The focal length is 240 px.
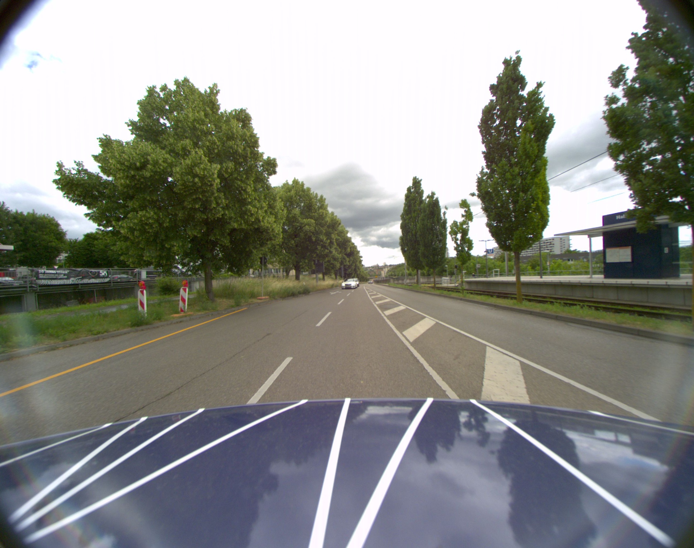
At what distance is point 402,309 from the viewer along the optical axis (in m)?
11.9

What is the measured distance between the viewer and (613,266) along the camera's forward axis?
13846mm

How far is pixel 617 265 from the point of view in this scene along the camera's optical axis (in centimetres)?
1368

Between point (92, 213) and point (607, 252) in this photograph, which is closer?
point (92, 213)

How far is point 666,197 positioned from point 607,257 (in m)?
11.9

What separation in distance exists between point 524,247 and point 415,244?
15822mm

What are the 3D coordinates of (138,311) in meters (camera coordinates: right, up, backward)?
(-8.77, -1.46, -10.19)

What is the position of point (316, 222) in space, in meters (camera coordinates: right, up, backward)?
(-3.23, 5.57, -25.06)

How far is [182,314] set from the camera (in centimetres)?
997

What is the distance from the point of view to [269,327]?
27.5ft

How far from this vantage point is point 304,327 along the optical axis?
27.1 ft

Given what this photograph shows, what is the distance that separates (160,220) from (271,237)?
5.20m

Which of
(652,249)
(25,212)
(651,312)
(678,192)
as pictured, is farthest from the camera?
(25,212)

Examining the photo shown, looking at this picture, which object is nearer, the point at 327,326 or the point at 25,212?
the point at 327,326

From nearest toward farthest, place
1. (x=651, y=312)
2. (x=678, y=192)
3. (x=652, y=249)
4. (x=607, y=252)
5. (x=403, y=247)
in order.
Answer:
(x=678, y=192)
(x=651, y=312)
(x=652, y=249)
(x=607, y=252)
(x=403, y=247)

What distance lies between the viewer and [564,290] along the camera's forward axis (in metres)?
15.4

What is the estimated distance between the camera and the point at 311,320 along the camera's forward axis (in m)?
9.40

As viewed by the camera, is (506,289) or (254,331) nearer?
(254,331)

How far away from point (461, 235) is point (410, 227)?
35.0 feet

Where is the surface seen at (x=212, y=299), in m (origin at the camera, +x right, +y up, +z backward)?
(-7.35, -1.20, -13.16)

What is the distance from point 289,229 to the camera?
87.0 ft

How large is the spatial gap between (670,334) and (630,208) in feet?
11.8

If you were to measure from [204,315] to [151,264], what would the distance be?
11.8 feet
